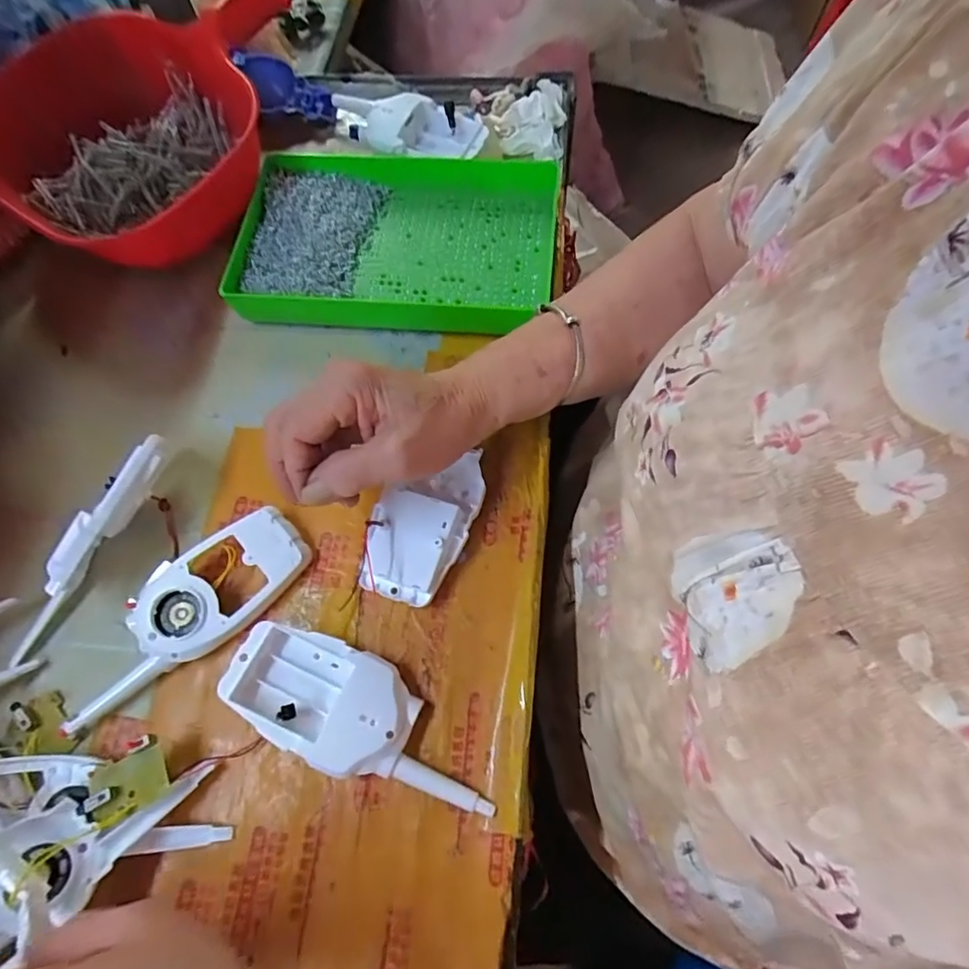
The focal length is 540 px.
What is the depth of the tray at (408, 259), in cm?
43.0
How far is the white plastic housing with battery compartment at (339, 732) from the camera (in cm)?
31.2
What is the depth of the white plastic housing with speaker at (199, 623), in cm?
33.8
